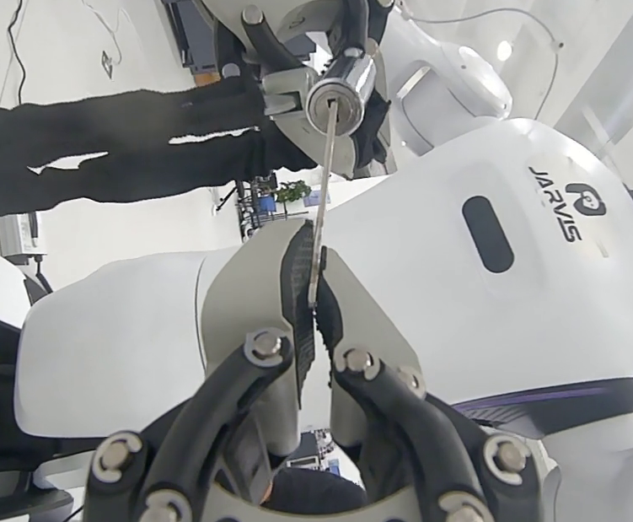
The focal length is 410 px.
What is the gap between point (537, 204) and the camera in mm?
306

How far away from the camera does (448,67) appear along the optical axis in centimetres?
46.1

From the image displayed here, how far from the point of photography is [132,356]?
36.3 cm

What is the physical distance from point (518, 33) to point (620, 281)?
19.070 feet

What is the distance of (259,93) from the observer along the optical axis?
0.589 ft

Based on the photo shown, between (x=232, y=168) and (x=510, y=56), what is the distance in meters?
6.031

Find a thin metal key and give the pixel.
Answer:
(323, 200)

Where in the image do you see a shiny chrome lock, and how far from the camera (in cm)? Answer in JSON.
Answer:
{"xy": [341, 97], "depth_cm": 12.6}

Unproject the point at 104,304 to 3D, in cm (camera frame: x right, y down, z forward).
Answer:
(-20.5, 4.2, 38.8)

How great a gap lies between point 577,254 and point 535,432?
0.557 ft

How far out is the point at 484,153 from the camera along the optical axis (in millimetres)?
346

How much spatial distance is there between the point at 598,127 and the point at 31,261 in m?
4.911

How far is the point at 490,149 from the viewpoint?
346mm

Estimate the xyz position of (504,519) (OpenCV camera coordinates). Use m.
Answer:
(0.030, 0.041, 0.062)

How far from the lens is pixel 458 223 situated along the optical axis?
1.113ft

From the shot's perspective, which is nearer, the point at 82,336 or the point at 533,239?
the point at 533,239

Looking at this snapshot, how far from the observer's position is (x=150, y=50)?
290.2 cm

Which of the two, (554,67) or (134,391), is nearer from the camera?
(134,391)
